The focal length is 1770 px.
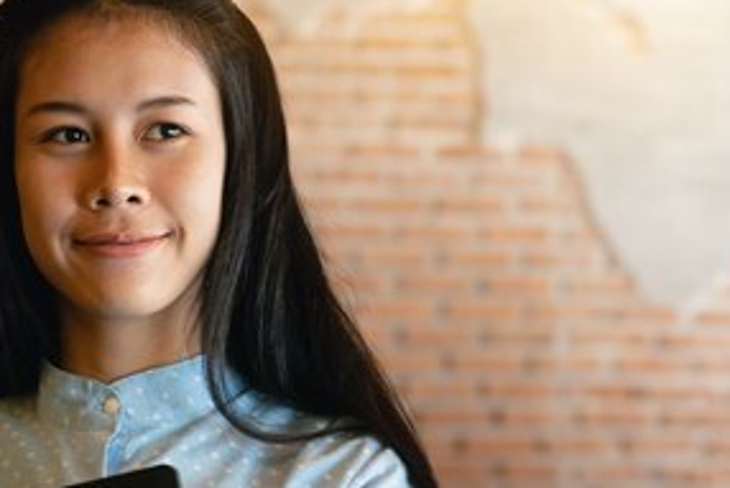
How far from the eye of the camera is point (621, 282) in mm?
3548

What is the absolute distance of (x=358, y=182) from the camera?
3.73m

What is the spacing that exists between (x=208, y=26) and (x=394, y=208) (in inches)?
86.2

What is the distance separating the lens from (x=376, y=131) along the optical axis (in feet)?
12.2

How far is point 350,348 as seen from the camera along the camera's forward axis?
1552 mm

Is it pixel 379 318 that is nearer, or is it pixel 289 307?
pixel 289 307

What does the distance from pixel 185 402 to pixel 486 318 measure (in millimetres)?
2158

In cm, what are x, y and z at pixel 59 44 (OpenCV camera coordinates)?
(-25, -16, 148)

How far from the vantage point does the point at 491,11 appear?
3661 millimetres

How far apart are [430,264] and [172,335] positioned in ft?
7.10

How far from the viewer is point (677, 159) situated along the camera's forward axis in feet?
11.4

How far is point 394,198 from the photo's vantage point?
370 centimetres

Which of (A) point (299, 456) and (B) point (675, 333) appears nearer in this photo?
(A) point (299, 456)

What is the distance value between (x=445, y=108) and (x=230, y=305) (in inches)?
87.4

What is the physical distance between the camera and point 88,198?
56.6 inches

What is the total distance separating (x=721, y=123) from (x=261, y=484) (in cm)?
222

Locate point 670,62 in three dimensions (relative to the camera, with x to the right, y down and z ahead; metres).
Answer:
(0.61, -0.36, 3.51)

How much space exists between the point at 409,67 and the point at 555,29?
1.04 feet

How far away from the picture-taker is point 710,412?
11.0 ft

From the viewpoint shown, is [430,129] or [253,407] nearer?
[253,407]

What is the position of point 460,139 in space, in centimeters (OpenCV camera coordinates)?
(20, -22, 368)
